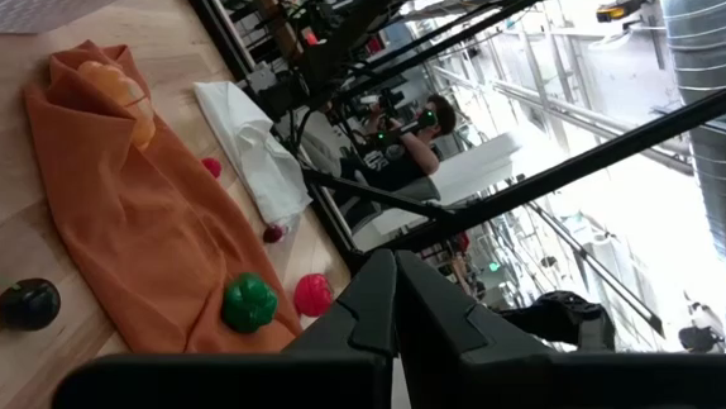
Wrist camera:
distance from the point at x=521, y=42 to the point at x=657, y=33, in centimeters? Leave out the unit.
136.0
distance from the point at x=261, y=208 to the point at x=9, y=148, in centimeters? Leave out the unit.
33.2
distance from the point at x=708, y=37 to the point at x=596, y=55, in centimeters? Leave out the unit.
158.5
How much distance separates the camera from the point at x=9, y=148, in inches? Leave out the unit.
9.5
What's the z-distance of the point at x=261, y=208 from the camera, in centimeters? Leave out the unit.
56.4
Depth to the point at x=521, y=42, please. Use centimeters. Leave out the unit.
421.3
